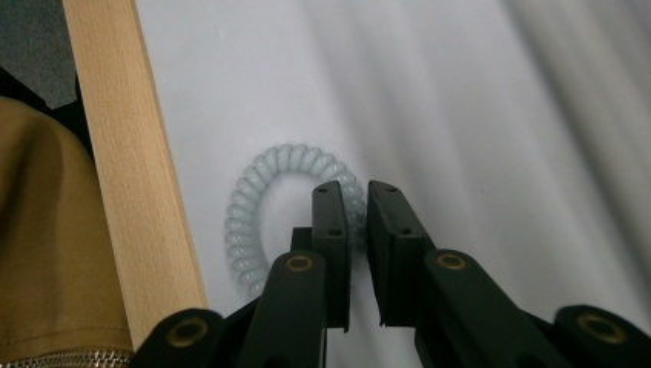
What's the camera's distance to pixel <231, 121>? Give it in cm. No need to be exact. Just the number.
12
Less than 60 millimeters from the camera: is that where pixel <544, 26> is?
no
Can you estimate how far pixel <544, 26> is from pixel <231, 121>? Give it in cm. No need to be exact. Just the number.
12
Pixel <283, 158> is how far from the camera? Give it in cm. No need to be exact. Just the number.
11
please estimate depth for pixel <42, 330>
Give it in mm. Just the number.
146
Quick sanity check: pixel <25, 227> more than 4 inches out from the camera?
yes
